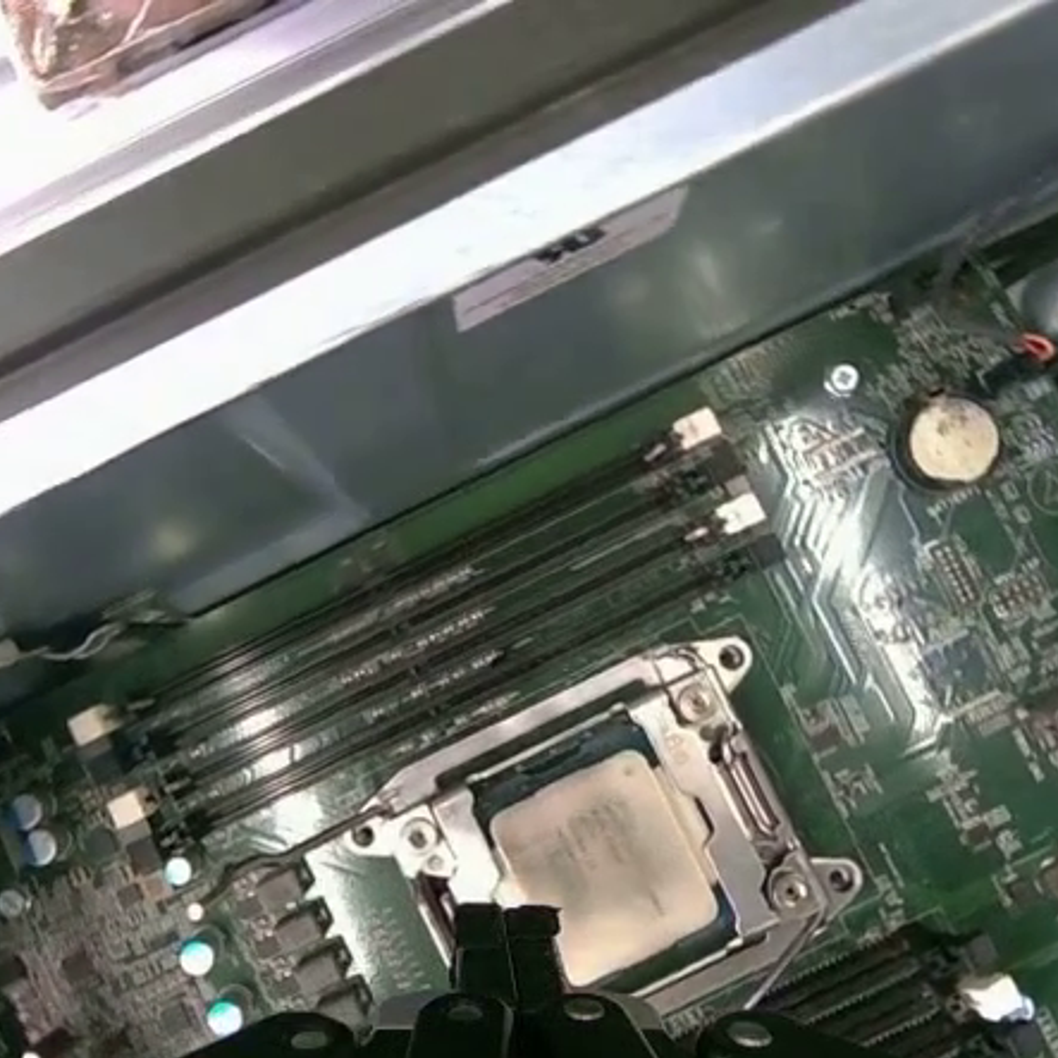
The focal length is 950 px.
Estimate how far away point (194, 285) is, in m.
0.074
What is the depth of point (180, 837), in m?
0.209
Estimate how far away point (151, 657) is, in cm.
22.2
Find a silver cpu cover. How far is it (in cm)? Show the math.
Position in the image: (657, 837)
Endpoints: (529, 708), (679, 1010)
Size in pixels = sqrt((679 - 529)^2 + (1010 - 708)^2) = 337 px
Real size: about 7.6 cm
Depth = focal length * real size / size in pixels = 950 * 7.6 / 337 = 21.4 cm
